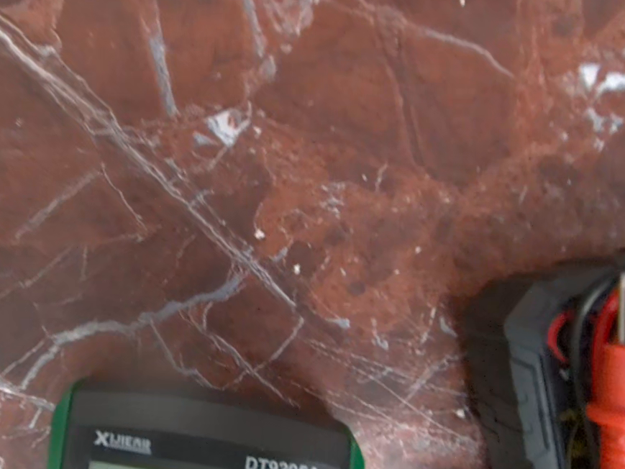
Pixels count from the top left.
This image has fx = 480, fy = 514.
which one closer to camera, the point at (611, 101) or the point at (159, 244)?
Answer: point at (159, 244)
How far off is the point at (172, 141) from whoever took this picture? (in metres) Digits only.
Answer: 0.149
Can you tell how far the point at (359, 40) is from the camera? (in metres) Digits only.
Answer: 0.164
